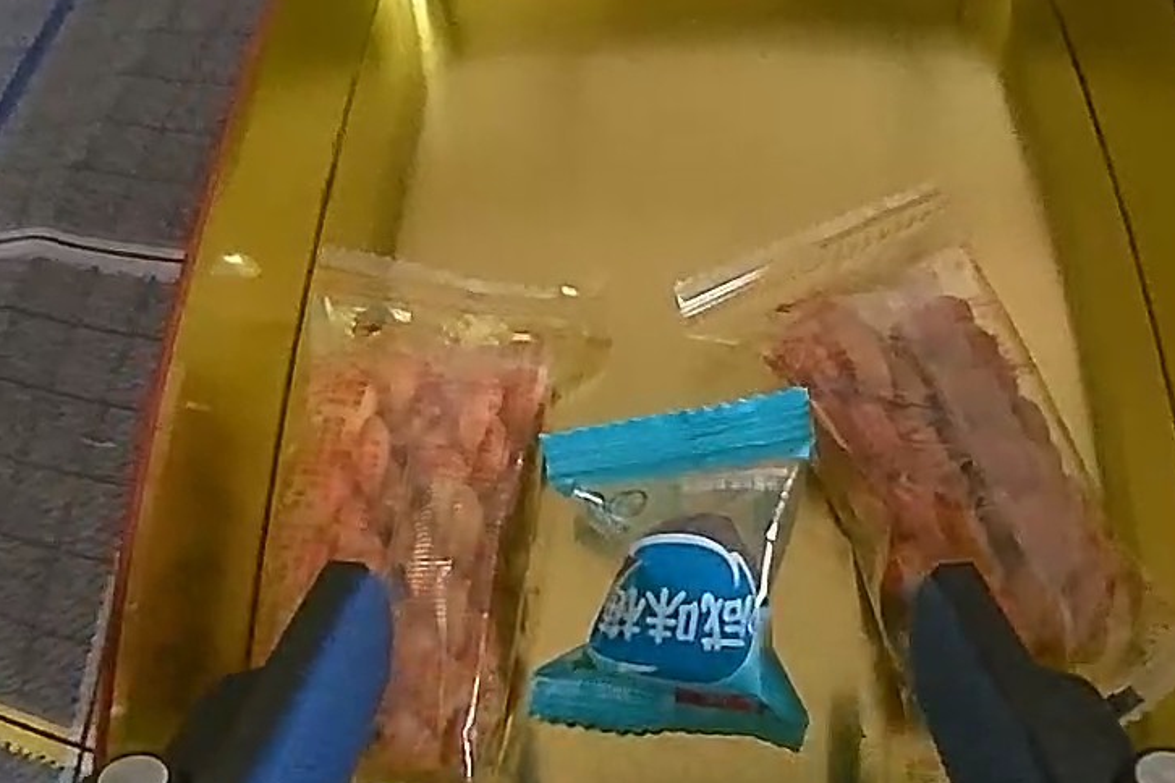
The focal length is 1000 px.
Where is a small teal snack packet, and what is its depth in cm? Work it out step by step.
Location: (695, 497)
Edge pixels: (667, 732), (675, 412)
Size in the image = √((675 - 667)² + (732 - 412)²) = 320 px
Physical size ≈ 5.3 cm
Distance from the camera = focal length · physical size / size in the image = 1000 · 5.3 / 320 = 16.6 cm
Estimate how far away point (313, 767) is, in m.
0.09
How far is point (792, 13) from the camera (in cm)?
23.8
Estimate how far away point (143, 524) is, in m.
0.13
